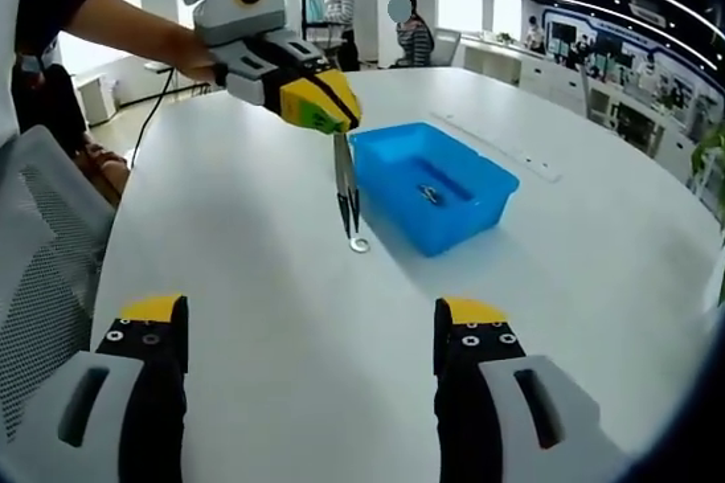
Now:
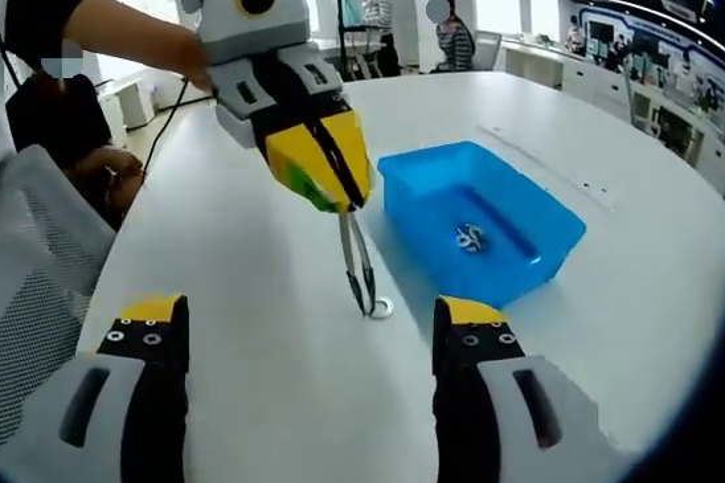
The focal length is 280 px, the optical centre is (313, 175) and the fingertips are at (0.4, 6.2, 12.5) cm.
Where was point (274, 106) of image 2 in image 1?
[277, 69]
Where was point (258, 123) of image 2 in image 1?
[268, 81]
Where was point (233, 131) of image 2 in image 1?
[243, 94]
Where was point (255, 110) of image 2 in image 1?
[264, 73]
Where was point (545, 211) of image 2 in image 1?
[484, 172]
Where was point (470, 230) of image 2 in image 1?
[425, 190]
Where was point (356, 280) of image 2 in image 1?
[346, 201]
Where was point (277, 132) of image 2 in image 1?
[287, 84]
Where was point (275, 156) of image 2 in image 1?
[288, 101]
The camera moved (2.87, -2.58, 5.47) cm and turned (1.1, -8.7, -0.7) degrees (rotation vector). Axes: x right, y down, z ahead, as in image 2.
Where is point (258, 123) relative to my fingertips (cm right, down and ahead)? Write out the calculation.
In image 1: (268, 81)
Lens distortion: small
With the camera's turn undone = (268, 81) rotated by (-1.1, 8.7, 0.7) degrees = (312, 88)
Shift in x = 312 - 258 = 54 px
Pixels from centre = 312 - 313 = -1 px
Depth = (focal length × move right - pixels from centre × move ahead) / shift = (280 × 2.87 - (-1) × 5.47) / 54 = (803.6 - (-5.47)) / 54 = 809.07 / 54 = 15.0 cm
Right of the camera = (x - centre x) × depth / focal length = (258 - 313) × 15.0 / 280 = -2.9 cm
Down from the camera = (y - centre y) × depth / focal length = (123 - 175) × 15.0 / 280 = -2.8 cm
From the fingertips = (right, down, depth) - fingertips = (-2.9, -2.8, 15.0) - (0.4, 6.2, 12.5) = (-3.3, -9.0, 2.5) cm
Between the fingers? no
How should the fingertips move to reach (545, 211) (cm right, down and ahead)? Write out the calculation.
In image 1: (484, 172)
Lens distortion: too large to triangulate
Depth ≈ 17.3 cm
Right of the camera ≈ 19.4 cm
Down from the camera ≈ 3.0 cm
From the fingertips = (right, down, depth) - fingertips = (19.4, 3.0, 17.3) - (0.4, 6.2, 12.5) = (19.0, -3.2, 4.8) cm
Between the fingers? no
